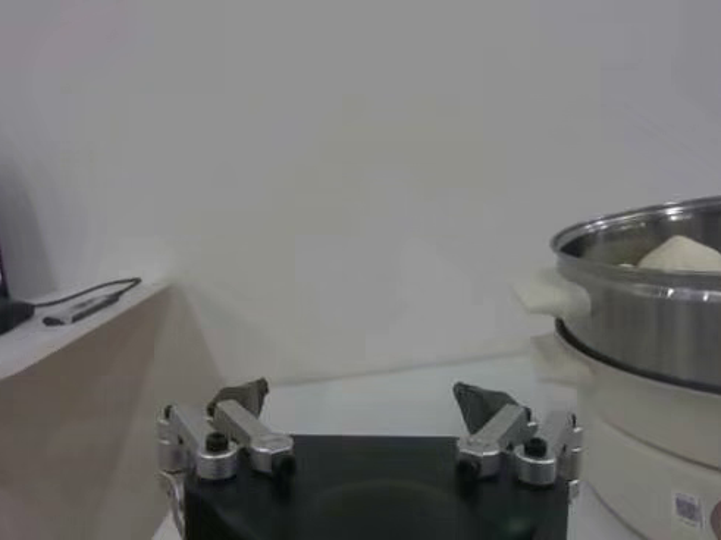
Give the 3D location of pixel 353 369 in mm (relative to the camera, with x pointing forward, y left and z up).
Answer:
(745, 12, -152)

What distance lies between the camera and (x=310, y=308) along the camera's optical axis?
732 millimetres

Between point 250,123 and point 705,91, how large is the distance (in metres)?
0.598

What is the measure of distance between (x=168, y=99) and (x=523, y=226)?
53.8cm

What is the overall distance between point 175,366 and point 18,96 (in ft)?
1.547

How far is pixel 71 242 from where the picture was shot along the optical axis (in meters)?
0.738

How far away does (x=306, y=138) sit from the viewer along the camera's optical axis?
682 millimetres

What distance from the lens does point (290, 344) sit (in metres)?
0.746

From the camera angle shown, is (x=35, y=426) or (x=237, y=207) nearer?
(x=237, y=207)

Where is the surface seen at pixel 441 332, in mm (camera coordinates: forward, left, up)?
(725, -120, -93)

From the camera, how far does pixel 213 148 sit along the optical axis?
69.4 cm

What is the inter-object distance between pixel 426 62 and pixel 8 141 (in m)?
0.636

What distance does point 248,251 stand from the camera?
2.365 ft

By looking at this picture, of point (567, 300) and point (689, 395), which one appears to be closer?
point (689, 395)

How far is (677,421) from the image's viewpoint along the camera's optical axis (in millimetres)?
314

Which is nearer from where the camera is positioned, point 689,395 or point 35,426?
point 689,395

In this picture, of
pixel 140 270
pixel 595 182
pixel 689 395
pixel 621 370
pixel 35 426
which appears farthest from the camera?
pixel 35 426

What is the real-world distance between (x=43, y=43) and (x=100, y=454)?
65.9 cm

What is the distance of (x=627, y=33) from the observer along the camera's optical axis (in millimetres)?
623

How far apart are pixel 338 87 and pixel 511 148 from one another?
25.2 cm

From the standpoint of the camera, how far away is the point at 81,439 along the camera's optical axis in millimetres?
807

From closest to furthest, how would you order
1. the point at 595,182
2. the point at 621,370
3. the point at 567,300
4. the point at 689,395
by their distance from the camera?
the point at 689,395, the point at 621,370, the point at 567,300, the point at 595,182

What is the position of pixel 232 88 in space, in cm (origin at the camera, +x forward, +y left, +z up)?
(67.5, 18.1, 25.5)
